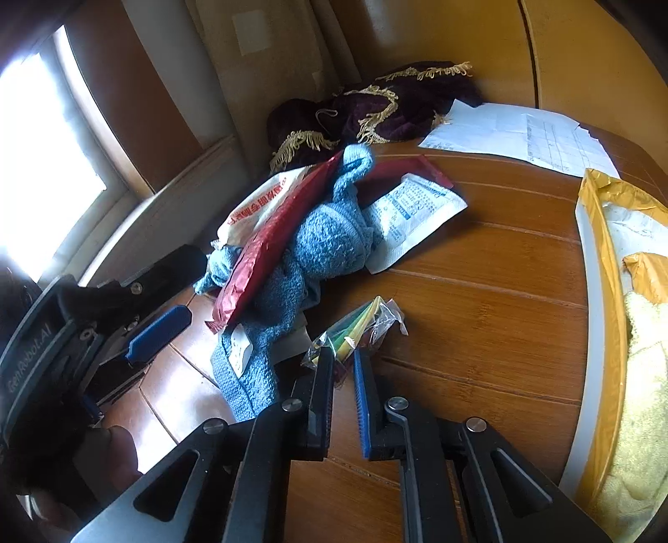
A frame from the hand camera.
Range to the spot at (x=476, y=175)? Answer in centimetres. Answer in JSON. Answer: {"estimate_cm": 22.1}
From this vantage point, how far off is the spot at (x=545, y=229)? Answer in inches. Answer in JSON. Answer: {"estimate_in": 6.1}
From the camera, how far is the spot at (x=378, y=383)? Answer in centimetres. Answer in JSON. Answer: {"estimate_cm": 9.1}
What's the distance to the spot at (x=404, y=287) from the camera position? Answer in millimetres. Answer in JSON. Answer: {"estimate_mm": 168}
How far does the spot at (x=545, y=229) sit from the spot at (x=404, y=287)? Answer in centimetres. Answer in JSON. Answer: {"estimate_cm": 13.2}
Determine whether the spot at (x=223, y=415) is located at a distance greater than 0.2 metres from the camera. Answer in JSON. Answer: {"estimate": false}
